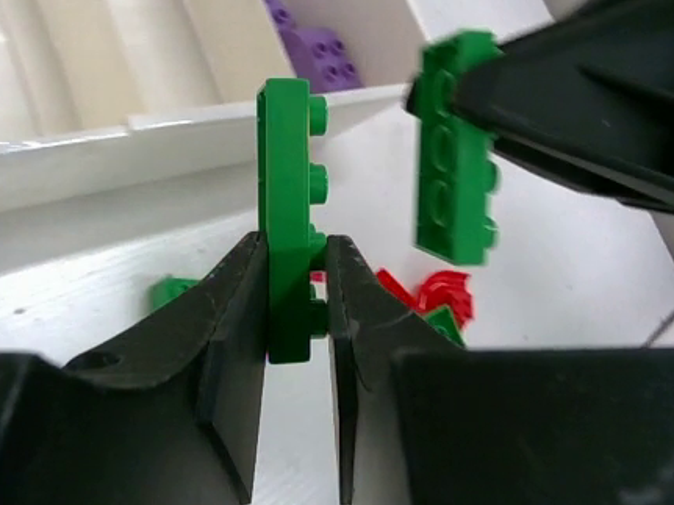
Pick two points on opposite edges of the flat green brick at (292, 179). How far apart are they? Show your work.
Physical size ≈ 6.2 cm
Endpoints: (292, 78), (292, 361)
Apparent size = 361 − 78 = 283 px
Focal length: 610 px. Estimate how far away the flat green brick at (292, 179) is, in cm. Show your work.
Distance from the camera = focal length × physical size ÷ apparent size = 610 × 6.2 ÷ 283 = 13.4 cm
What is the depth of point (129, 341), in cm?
8.2
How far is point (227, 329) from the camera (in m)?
0.086
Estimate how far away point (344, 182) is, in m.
0.406
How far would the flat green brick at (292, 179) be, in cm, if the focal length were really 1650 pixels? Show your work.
Distance from the camera = focal length × physical size ÷ apparent size = 1650 × 6.2 ÷ 283 = 36.1 cm
